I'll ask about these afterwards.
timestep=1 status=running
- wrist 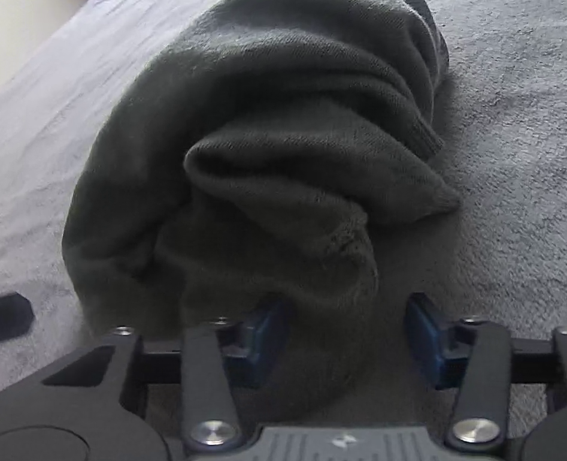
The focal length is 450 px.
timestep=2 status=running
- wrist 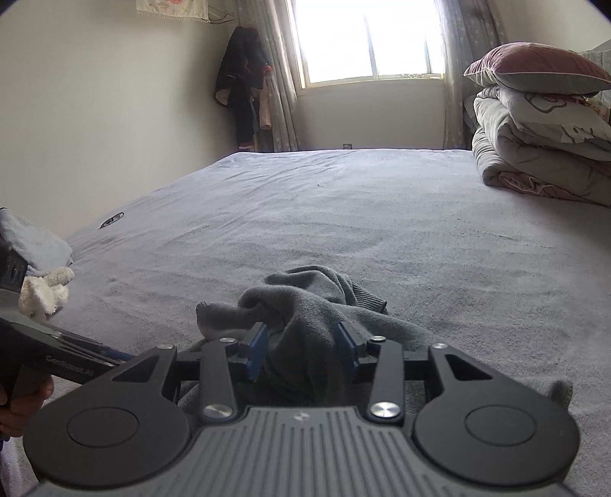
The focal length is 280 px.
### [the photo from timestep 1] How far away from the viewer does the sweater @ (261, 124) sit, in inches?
around 6.2 in

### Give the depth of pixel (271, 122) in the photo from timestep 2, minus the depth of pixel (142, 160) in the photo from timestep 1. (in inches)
86.5 in

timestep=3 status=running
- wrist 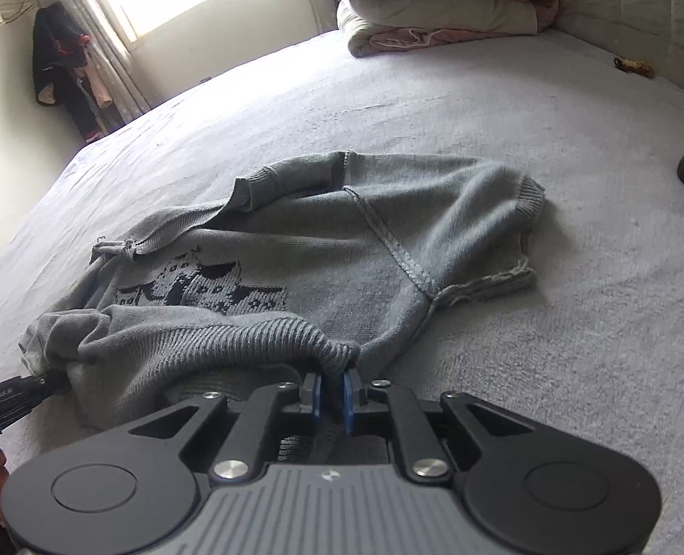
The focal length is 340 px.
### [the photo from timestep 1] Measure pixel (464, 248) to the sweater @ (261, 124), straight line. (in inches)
around 3.6 in

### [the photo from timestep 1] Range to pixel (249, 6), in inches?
around 6.8 in

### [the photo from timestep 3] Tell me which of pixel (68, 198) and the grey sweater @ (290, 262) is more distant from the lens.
pixel (68, 198)

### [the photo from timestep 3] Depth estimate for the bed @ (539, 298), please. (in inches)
around 6.9 in

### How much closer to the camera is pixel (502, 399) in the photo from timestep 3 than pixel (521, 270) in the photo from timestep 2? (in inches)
7.1 in

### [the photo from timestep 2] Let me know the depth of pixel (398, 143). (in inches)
around 88.5 in

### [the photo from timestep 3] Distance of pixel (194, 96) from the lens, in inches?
around 40.2 in

